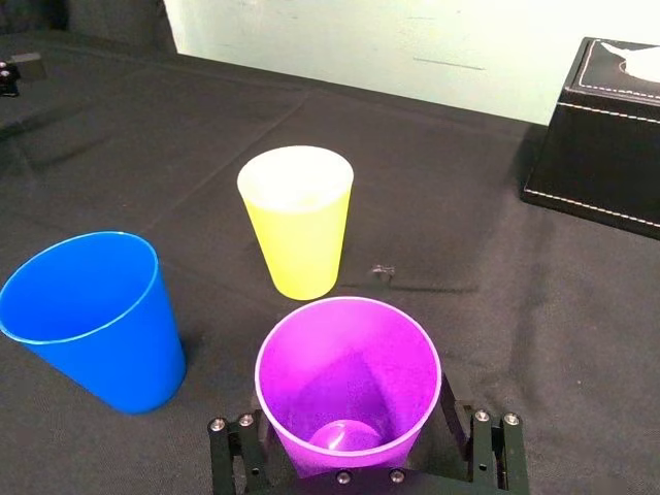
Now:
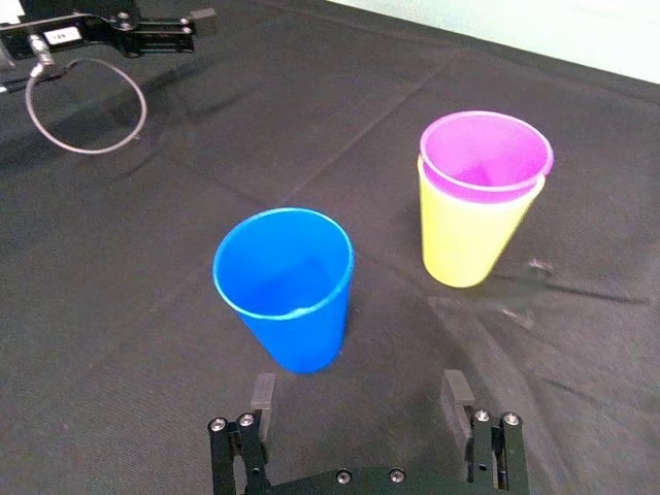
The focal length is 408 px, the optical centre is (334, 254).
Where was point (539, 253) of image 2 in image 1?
[383, 259]
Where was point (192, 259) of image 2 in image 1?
hidden
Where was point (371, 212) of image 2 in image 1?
[223, 241]
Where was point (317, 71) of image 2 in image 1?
[175, 117]
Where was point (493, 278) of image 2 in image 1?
[340, 288]
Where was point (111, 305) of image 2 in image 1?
out of view
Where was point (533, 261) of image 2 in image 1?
[377, 267]
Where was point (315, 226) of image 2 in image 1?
[128, 247]
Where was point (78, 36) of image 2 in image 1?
out of view
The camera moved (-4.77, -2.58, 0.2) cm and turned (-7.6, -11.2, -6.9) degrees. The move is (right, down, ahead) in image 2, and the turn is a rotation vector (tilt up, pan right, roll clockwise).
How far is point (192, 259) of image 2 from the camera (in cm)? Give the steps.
In image 1: hidden, so can't triangulate
Estimated depth: about 29.7 cm
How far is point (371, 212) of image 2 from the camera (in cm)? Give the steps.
In image 1: (223, 241)
Lens distortion: small
Corrected for the turn = (223, 241) rotated by (7.6, 11.2, 6.9) degrees = (310, 179)
Disparity in x = 310 - 371 = -61 px
Pixels from centre = 310 - 334 = -24 px
Depth = (focal length * move right - pixels from centre * move ahead) / disparity = (408 * (-4.77) - (-24) * 0.2) / (-61) = (-1946.16 - (-4.8)) / (-61) = -1941.36 / (-61) = 31.8 cm
